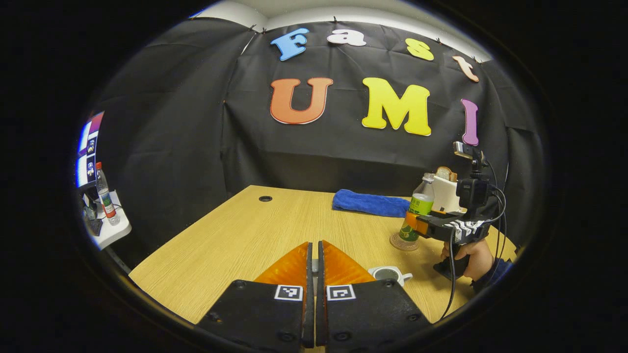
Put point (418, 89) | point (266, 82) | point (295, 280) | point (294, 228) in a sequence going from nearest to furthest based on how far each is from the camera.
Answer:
point (295, 280)
point (294, 228)
point (418, 89)
point (266, 82)

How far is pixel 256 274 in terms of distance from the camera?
0.225 meters

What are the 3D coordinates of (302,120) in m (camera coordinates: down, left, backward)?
(-0.308, 0.052, -0.670)

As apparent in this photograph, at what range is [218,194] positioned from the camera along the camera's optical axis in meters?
0.720

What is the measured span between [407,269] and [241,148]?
0.867m

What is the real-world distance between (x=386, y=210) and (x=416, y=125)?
1.516 feet

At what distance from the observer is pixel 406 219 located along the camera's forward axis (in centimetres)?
31.4

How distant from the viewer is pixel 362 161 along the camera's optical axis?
652 mm

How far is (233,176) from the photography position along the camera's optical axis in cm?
77.1

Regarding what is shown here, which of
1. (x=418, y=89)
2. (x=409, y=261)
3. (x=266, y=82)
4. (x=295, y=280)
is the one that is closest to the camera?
(x=295, y=280)

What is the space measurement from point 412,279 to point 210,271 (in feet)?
1.314

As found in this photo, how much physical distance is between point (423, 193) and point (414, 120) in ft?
1.626

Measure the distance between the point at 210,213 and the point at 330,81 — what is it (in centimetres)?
80.4

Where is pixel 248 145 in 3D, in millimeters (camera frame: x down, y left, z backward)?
(-195, 325, -723)

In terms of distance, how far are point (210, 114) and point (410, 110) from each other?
962 millimetres

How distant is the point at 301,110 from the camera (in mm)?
662

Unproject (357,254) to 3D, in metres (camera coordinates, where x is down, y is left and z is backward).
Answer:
(0.195, -0.102, -0.314)

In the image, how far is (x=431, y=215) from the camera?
0.931 feet

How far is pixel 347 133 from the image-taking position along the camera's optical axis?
647 millimetres

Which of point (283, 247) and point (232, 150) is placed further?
point (232, 150)

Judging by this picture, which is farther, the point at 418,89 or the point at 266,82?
the point at 266,82

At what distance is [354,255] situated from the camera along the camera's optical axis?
31.1 cm
